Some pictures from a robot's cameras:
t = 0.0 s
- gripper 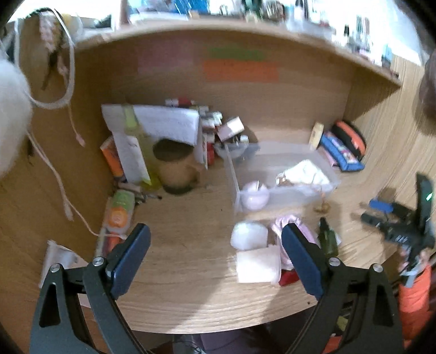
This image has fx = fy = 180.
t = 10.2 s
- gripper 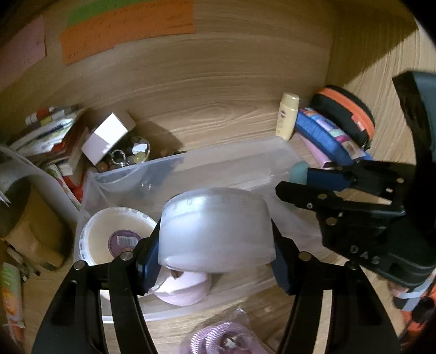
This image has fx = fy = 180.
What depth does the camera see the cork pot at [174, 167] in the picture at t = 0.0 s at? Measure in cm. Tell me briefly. Close to 33.8 cm.
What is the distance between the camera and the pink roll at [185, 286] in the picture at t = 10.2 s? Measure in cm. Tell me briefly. Somewhere near 12.3 cm.
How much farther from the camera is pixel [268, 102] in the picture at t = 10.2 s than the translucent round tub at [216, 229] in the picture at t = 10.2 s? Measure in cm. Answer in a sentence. I'd say 25.1 cm.
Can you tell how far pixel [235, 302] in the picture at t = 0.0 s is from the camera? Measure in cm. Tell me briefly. Approximately 22.9 cm.
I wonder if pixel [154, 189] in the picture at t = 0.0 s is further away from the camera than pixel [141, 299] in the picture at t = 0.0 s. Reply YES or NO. YES
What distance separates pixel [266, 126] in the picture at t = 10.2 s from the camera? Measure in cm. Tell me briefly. Around 35.9 cm.
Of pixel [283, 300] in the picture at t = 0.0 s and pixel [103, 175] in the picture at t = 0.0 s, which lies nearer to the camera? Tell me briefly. pixel [283, 300] in the picture at t = 0.0 s
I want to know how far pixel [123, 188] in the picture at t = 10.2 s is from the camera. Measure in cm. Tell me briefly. 20.1 cm from the camera.
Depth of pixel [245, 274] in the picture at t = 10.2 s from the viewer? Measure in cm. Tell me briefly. Somewhere near 16.3 cm.
